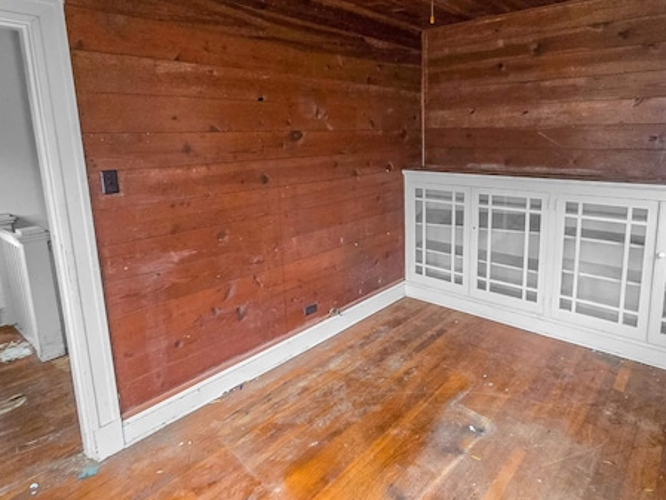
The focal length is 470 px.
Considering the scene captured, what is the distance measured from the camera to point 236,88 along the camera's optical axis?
2521 mm

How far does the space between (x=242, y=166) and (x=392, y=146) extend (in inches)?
57.1

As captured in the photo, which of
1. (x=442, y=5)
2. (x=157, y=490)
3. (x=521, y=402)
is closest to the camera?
(x=157, y=490)

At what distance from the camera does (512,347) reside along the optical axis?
9.83ft

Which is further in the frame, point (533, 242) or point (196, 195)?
point (533, 242)

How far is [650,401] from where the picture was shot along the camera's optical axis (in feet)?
7.59

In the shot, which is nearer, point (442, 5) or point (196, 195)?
point (196, 195)

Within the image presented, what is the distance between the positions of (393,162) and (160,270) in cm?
202

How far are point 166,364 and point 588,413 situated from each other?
2.14 meters

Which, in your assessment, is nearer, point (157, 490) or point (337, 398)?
point (157, 490)

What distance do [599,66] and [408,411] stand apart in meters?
2.44

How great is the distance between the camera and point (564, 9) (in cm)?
292

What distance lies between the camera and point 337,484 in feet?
6.39

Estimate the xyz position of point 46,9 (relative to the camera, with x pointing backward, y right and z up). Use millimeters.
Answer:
(-1870, -1049, 890)

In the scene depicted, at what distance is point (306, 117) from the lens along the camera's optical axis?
292 cm

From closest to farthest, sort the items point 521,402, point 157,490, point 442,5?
point 157,490
point 521,402
point 442,5

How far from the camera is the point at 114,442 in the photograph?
2.27 m

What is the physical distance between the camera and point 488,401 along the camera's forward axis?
2422 millimetres

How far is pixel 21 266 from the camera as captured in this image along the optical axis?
10.6 feet

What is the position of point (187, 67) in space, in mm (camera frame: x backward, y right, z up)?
(-2312, -675, 862)

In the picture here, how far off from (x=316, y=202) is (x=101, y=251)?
134cm

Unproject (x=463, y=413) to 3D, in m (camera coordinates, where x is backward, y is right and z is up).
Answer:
(-2.34, 0.67, -0.84)

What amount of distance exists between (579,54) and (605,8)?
0.29 metres
